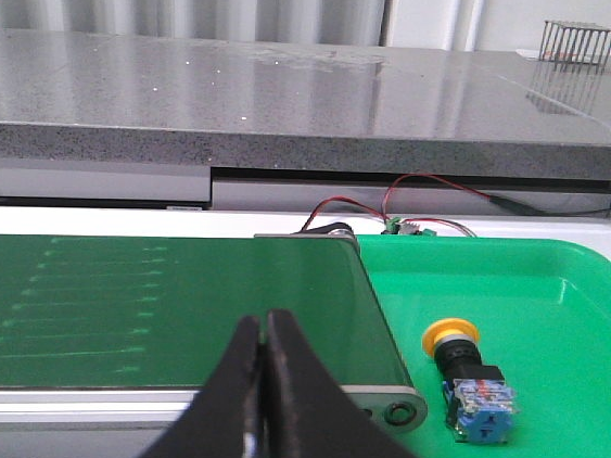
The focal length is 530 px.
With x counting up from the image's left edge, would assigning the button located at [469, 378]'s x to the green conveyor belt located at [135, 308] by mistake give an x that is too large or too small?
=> Too large
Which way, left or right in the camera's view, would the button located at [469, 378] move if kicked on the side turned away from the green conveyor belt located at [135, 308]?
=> Left
